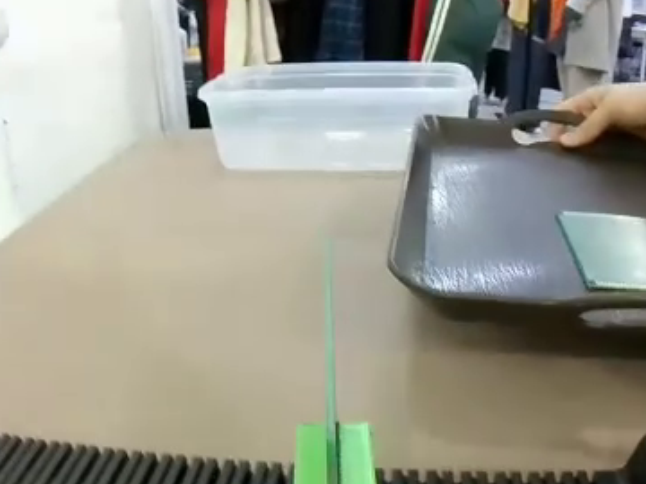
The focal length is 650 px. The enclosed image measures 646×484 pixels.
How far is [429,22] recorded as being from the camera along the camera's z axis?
175.2 centimetres

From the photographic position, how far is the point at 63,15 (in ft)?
5.979

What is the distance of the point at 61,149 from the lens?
198.3 centimetres

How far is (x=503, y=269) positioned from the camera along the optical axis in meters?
0.395

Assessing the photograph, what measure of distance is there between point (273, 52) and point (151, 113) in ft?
1.524

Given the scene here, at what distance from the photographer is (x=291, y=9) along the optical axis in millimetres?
1924

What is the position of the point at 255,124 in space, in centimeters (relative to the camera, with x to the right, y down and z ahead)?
(-7.8, -13.7, 74.0)

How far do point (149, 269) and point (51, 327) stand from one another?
0.111 meters

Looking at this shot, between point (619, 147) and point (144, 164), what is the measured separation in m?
0.590

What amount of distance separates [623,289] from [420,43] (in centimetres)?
157.4

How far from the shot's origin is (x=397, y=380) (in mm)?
383

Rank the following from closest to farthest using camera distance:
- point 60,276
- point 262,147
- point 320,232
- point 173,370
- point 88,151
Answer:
point 173,370 → point 60,276 → point 320,232 → point 262,147 → point 88,151

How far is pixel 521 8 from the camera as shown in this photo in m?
3.406

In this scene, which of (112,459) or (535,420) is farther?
(535,420)

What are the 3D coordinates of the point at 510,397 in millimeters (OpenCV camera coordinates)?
(111, 90, 362)

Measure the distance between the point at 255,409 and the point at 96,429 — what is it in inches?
3.66

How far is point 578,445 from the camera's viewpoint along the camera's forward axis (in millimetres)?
316

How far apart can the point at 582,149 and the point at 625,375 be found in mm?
317

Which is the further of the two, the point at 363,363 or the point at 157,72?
the point at 157,72

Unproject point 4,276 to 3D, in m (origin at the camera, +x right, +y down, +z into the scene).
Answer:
(-0.288, 0.029, 0.537)

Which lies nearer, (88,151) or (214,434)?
(214,434)

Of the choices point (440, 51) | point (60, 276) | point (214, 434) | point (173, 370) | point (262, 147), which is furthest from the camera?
point (440, 51)

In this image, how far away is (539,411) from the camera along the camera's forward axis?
1.140 ft
